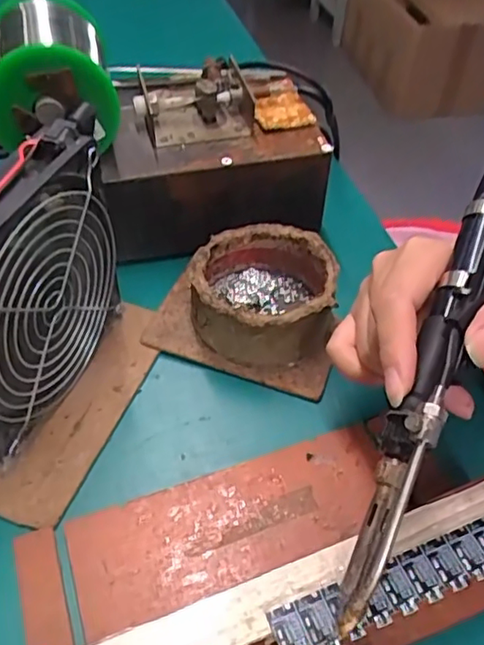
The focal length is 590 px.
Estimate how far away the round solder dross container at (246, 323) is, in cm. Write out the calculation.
Endpoints: (191, 295), (335, 295)
Physical span ≈ 8.6 cm
Span in pixels = 335 - 191 = 144 px
Depth = focal length × physical span / span in pixels = 590 × 8.6 / 144 = 35.2 cm
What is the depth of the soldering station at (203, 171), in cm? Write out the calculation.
Endpoints: (101, 159), (332, 159)
Physical span ≈ 15.7 cm
Span in pixels = 332 - 101 = 231 px
Depth = focal length × physical span / span in pixels = 590 × 15.7 / 231 = 40.1 cm
